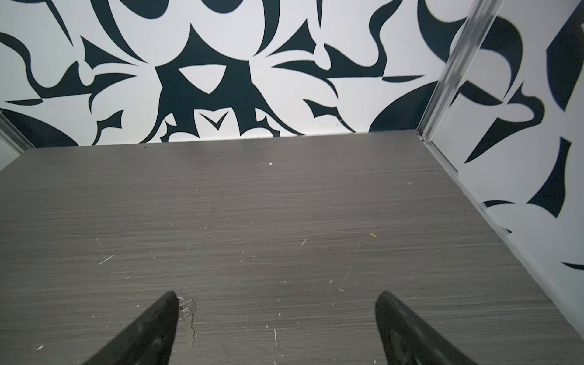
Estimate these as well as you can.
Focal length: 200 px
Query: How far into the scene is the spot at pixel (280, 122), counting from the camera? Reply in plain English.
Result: Its depth is about 23.1 inches.
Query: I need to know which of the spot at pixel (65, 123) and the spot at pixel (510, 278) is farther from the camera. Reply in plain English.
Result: The spot at pixel (65, 123) is more distant.
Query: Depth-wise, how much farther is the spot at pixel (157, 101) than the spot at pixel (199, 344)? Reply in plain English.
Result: The gap is 11.1 inches.
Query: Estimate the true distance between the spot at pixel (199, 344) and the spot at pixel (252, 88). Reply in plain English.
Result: Looks like 19.8 inches.
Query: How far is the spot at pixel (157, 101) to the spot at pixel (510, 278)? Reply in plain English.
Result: The distance is about 31.0 inches.
